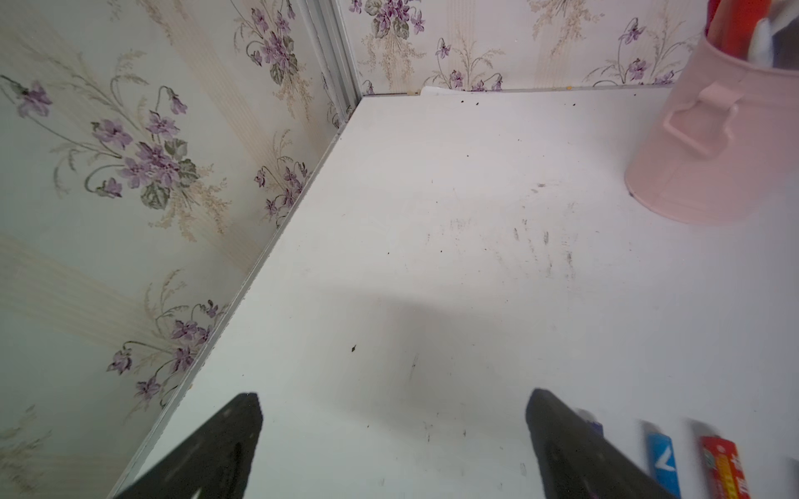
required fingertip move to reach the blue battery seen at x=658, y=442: Right: 149 mm, down: 76 mm, forward: 31 mm.
